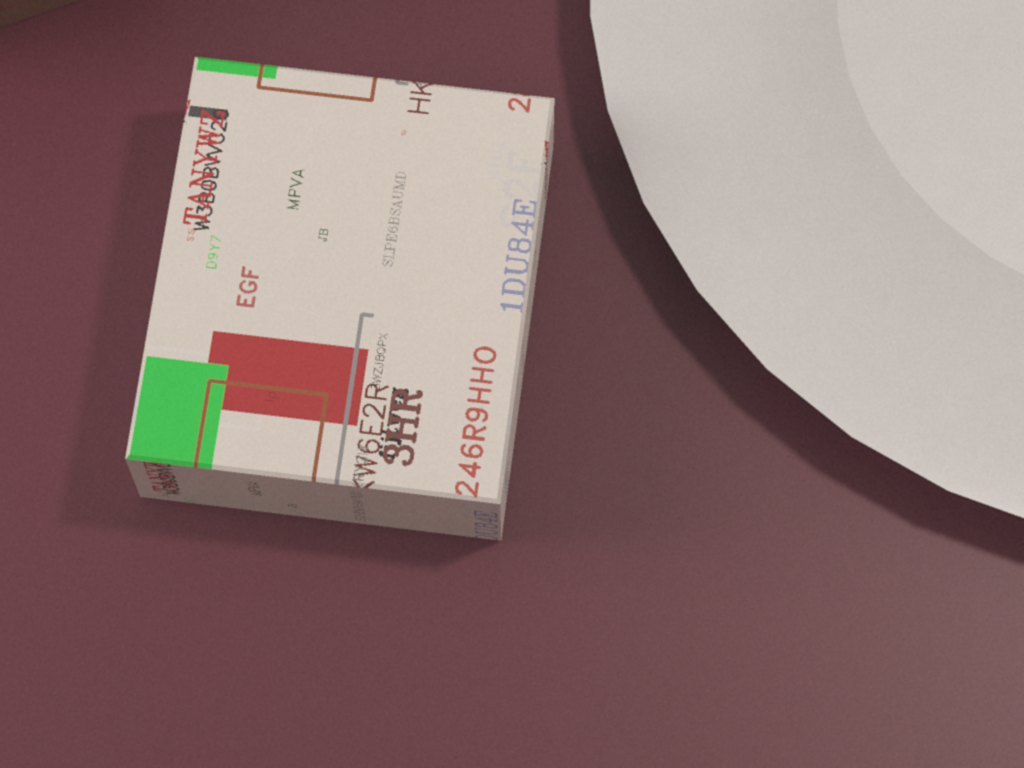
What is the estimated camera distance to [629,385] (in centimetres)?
66.3

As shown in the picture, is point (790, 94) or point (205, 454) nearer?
point (205, 454)

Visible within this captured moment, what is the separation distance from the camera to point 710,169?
66.4 cm

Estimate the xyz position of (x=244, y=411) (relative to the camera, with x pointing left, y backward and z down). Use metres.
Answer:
(0.054, -0.631, 0.006)

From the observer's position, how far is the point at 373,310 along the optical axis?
0.64 meters

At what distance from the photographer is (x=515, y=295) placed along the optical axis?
0.64 m

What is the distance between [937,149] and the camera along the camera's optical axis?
676 mm

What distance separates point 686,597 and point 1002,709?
6.8 centimetres

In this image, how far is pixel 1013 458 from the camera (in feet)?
2.11

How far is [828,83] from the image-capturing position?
0.68 metres

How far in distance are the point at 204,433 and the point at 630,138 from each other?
0.11m

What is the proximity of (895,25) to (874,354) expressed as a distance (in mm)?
80

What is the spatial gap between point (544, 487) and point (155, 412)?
3.30 inches

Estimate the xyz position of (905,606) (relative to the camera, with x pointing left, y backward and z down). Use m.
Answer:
(-0.081, -0.647, 0.046)

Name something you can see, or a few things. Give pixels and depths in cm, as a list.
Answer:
- box (344,299): 63.9 cm

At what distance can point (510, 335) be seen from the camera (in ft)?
2.09
